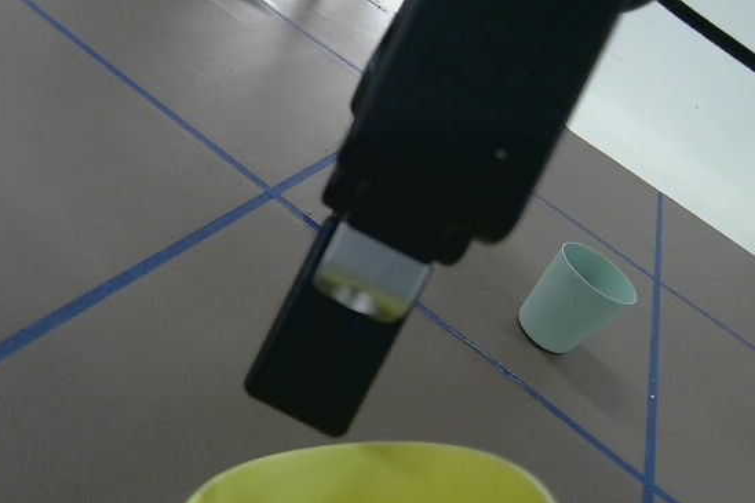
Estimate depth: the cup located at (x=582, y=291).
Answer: That's 57.0 centimeters.
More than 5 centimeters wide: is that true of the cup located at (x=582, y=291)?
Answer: Yes
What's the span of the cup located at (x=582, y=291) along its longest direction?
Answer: 9.8 centimeters end to end.
